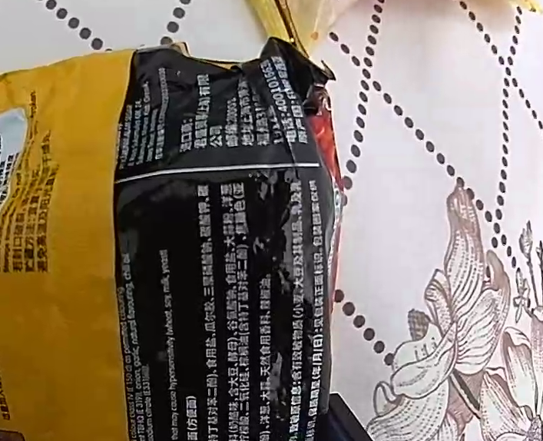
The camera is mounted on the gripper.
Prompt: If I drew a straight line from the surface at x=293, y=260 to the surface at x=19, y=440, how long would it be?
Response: 2.7 inches

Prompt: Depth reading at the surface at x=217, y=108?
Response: 3.6 inches

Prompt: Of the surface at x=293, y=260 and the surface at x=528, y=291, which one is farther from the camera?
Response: The surface at x=528, y=291

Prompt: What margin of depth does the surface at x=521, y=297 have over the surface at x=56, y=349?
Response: 2.6 inches

